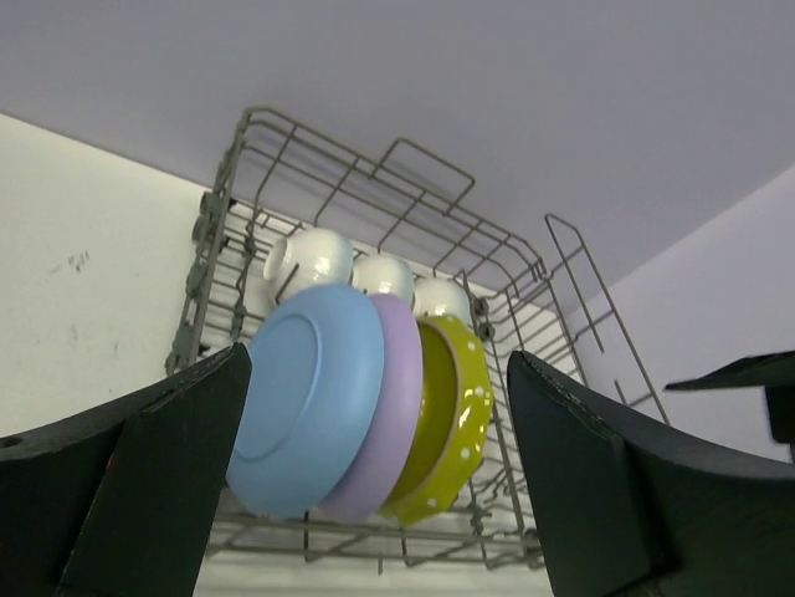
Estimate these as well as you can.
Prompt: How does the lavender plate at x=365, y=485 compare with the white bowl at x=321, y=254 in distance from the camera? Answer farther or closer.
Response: closer

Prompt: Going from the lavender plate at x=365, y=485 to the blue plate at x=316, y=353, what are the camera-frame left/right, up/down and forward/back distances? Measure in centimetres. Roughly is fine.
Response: left by 4; up by 9; forward by 2

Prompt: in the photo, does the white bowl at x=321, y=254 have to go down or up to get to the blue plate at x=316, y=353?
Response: down

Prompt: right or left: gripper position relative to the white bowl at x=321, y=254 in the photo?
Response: right

